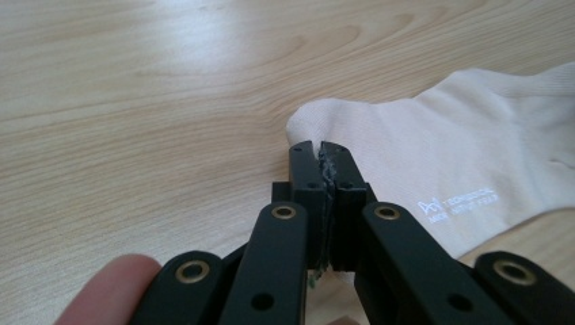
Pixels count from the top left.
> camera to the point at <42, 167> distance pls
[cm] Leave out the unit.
11.9
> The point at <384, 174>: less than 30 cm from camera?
Yep.
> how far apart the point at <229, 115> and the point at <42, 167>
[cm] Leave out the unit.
8.0
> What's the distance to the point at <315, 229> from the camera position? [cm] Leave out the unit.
8.3
